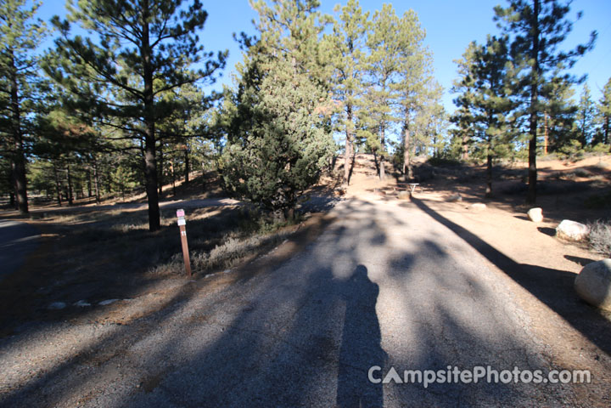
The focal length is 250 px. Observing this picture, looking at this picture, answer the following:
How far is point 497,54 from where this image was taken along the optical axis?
1332cm

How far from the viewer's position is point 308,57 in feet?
40.6

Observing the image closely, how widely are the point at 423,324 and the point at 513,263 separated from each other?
3911 mm

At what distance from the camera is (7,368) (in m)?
2.53

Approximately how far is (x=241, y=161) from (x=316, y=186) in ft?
63.2

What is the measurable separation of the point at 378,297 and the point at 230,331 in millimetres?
2276

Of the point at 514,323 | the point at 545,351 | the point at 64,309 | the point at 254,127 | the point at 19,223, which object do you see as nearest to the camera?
the point at 545,351

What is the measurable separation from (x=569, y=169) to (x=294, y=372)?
26916 mm

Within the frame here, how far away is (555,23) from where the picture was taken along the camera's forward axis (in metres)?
11.5

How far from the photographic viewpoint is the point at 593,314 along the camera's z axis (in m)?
3.44

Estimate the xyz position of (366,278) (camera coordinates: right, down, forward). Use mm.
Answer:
(1148, 1405, 4660)

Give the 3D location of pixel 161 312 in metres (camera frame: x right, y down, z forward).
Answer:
(-2.17, 1.63, 3.71)

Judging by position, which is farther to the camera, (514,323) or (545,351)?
(514,323)

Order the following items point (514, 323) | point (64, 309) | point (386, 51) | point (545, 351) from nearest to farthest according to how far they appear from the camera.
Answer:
point (545, 351), point (514, 323), point (64, 309), point (386, 51)

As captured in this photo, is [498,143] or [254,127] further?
[498,143]

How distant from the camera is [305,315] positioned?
3445mm

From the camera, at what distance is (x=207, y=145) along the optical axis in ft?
88.6

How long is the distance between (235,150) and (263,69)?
4087 millimetres

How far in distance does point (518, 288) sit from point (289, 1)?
51.7ft

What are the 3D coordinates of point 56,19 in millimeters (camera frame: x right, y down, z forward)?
(-8211, -6057, 8117)

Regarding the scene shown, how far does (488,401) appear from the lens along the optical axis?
7.02 ft

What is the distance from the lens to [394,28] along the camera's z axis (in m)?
20.4
